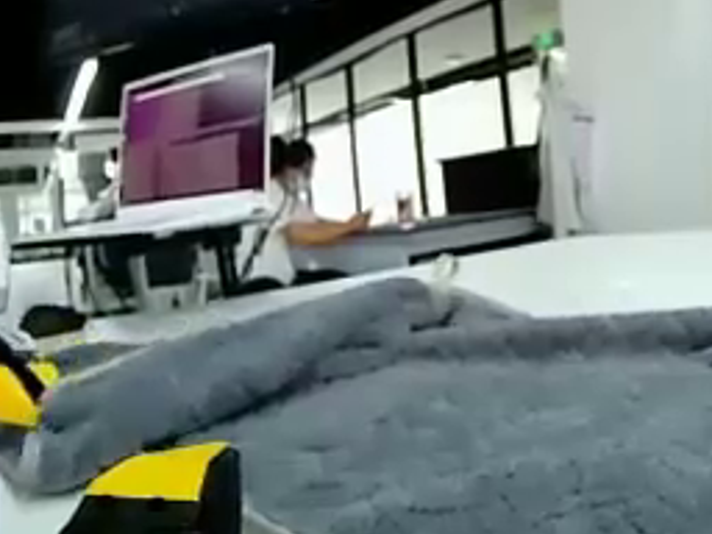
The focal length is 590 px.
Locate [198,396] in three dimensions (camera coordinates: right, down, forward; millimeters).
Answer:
(-88, 71, 312)

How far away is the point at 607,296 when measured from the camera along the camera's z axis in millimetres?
562

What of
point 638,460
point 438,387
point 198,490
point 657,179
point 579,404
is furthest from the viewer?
point 657,179

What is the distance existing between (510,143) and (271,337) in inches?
161.77

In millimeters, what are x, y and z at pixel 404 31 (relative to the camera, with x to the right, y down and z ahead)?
(375, -2080, 4946)

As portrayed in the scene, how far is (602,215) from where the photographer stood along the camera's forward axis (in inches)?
111.77

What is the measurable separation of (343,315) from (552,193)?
2.583 metres

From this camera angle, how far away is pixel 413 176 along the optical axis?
513.4 cm

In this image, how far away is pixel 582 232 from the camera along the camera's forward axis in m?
2.888

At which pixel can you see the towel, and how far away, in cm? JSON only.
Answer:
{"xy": [560, 432], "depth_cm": 24.4}

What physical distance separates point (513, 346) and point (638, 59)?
271.4 centimetres

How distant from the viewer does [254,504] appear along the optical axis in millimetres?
222

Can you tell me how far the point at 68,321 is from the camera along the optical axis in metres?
0.696

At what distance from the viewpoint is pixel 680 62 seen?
7.694 feet

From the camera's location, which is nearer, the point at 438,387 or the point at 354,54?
the point at 438,387

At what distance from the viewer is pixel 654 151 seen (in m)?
2.549

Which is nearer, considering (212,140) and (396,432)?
(396,432)

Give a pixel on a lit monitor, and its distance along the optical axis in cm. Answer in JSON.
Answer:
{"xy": [198, 134], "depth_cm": 92.2}

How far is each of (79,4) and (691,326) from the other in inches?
41.75
